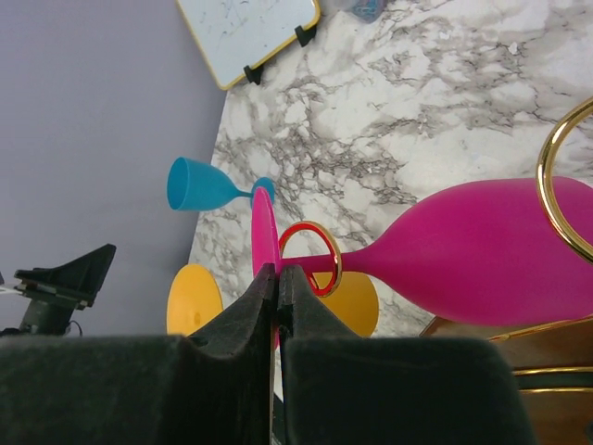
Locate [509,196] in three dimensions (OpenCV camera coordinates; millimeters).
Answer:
(101, -14, 174)

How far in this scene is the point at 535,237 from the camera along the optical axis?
163 millimetres

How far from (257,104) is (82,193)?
0.402 meters

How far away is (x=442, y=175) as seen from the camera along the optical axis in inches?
16.24

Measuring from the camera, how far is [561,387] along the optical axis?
291 millimetres

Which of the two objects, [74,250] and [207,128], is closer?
[74,250]

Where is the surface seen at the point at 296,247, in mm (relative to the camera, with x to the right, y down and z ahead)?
(-4, 37, 600)

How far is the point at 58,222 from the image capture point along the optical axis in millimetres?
733

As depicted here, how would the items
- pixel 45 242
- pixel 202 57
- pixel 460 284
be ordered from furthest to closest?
1. pixel 202 57
2. pixel 45 242
3. pixel 460 284

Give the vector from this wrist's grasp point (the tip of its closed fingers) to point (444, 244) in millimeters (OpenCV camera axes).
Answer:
(74, -9, 18)

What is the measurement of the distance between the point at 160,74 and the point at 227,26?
185mm

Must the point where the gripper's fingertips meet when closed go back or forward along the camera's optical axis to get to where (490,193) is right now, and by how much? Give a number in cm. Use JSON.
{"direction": "forward", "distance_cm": 2.6}

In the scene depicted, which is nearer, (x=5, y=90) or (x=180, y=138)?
(x=5, y=90)

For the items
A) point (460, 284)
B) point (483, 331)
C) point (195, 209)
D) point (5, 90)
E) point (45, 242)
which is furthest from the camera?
point (45, 242)

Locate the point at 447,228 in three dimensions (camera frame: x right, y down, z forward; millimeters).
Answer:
(69, 2, 169)

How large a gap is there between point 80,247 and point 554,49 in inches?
33.72

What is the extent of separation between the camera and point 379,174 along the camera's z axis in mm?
479

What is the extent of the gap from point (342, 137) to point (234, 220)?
307mm

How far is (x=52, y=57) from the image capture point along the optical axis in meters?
0.641

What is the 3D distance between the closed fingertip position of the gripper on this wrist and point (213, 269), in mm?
675

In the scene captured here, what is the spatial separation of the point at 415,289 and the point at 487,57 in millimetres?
328

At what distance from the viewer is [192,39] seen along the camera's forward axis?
30.24 inches

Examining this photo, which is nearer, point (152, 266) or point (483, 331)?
point (483, 331)

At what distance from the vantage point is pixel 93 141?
2.368ft

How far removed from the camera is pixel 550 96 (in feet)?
1.105

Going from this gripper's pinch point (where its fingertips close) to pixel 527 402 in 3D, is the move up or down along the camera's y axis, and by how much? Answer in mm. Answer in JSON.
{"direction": "down", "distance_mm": 139}

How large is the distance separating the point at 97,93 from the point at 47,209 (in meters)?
0.248
